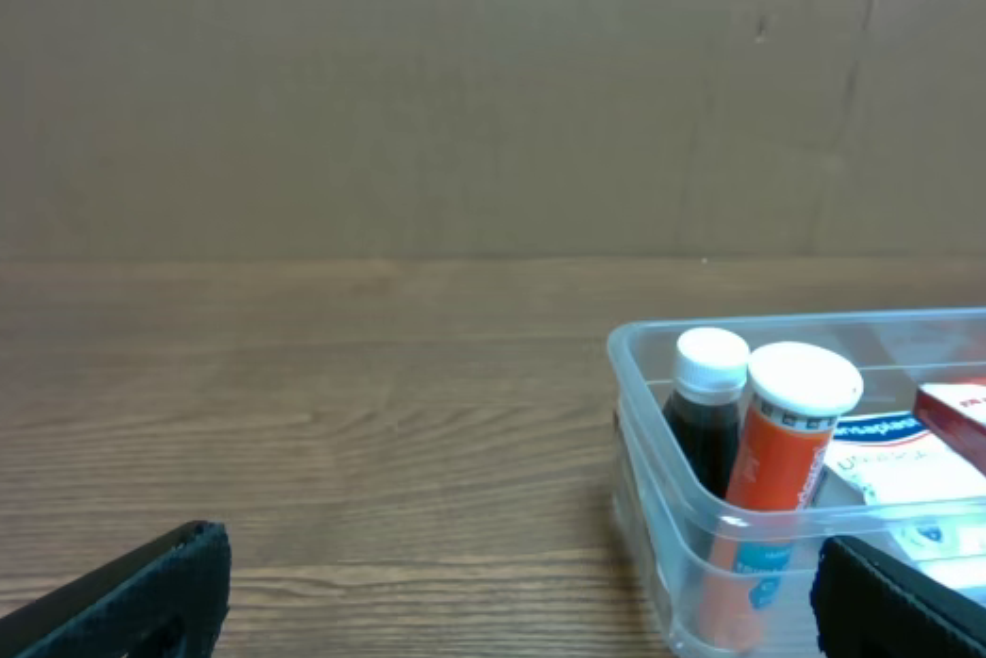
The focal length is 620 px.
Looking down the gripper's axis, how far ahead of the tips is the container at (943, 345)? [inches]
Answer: 9.0 in.
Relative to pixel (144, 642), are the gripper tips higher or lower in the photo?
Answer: Higher.
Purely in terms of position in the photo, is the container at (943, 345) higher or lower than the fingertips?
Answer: Higher.
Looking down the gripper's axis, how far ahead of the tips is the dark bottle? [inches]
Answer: 6.0 in.
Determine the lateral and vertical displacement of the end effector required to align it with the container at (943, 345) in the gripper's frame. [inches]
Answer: Right: 9.2 in / down: 3.1 in.
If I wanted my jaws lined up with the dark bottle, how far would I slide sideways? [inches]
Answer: Right: 3.1 in.
